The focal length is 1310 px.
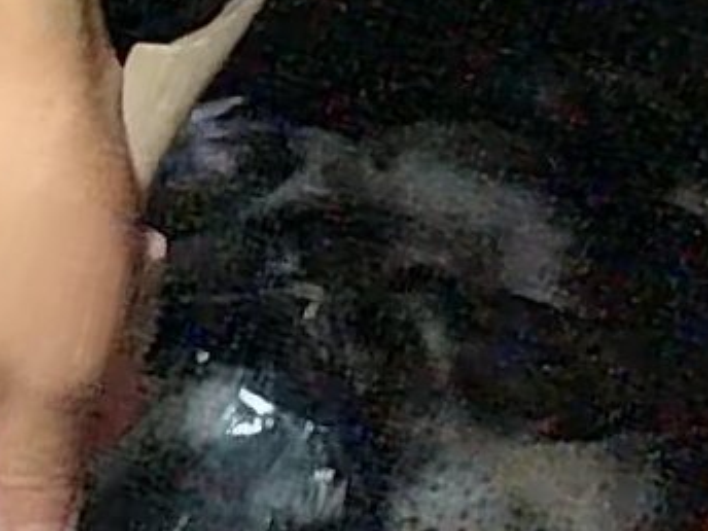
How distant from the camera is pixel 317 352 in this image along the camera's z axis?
346mm

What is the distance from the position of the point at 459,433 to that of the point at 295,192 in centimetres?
7.8

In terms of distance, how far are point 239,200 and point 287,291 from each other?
0.03m

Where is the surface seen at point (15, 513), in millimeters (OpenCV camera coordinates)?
(-76, 55, 286)

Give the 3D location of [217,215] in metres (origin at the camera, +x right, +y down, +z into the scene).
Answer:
(-0.037, -0.013, 0.351)

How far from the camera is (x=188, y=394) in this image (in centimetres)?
33.9

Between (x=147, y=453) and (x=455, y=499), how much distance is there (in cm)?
8.1

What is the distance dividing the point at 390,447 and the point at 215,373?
1.96 inches

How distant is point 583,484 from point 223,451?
92 mm

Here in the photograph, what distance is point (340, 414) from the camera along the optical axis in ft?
1.12

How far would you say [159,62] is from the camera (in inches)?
11.44

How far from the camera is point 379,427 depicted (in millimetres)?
340

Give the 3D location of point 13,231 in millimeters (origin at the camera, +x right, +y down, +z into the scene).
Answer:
(-66, -6, 252)

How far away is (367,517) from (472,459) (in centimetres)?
3.1

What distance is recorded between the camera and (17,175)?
0.824 feet

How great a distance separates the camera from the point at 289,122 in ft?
1.16

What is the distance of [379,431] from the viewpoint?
0.34m

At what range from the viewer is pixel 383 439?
0.34 m
